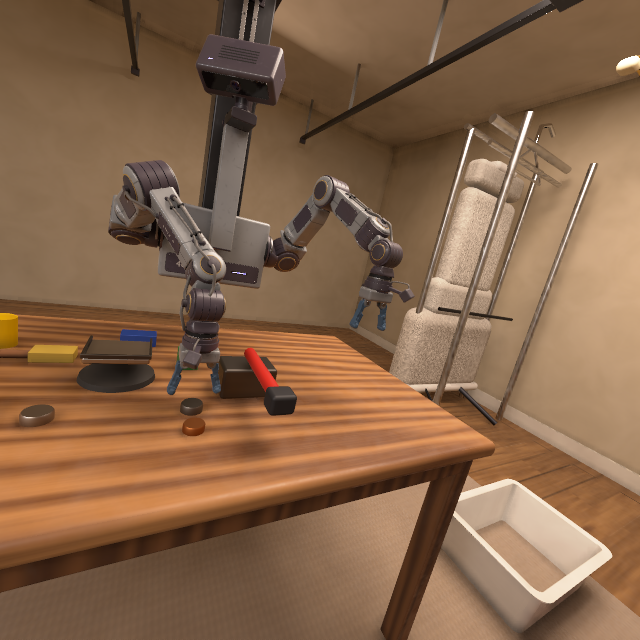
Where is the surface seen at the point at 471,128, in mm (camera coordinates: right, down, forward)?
(1068, -1350, 2145)

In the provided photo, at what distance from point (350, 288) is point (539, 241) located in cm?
264.7

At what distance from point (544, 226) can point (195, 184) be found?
11.868 ft

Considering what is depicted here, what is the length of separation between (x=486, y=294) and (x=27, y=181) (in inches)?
173.42

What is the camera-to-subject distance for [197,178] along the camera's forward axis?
3.52m

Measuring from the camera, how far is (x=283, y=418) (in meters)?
0.68

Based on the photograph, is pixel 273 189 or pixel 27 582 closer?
pixel 27 582

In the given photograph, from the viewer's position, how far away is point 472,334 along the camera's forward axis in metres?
2.72

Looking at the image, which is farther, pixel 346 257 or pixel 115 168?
pixel 346 257

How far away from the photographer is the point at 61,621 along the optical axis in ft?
2.67

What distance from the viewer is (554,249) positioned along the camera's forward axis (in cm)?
263.2

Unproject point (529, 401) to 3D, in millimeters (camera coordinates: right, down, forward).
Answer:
(1861, 724, 2703)

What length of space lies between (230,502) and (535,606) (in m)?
1.18

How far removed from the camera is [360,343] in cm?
434.4

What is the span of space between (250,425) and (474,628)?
43.87 inches

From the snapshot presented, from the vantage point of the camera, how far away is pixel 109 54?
2902 millimetres

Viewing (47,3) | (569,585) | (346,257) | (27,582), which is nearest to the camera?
(27,582)

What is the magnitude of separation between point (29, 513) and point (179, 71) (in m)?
4.14

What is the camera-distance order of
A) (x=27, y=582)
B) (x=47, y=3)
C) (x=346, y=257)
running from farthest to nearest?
1. (x=346, y=257)
2. (x=47, y=3)
3. (x=27, y=582)

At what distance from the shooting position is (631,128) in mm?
2262

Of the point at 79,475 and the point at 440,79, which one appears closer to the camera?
the point at 79,475

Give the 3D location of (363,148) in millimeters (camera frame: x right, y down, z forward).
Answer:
(620, -2446, 4339)

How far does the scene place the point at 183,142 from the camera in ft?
11.03
